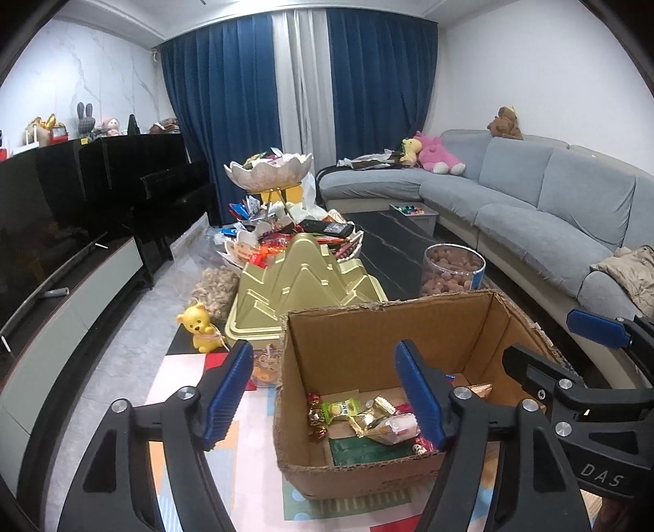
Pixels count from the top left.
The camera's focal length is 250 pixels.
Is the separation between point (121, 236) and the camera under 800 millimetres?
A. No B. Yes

A. No

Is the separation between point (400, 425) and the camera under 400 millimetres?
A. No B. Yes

B. Yes

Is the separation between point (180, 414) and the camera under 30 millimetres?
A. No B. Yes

A. No

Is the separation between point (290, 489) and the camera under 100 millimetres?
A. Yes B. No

B. No

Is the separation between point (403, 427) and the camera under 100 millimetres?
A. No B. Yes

A. No

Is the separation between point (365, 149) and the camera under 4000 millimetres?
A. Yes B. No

A. Yes

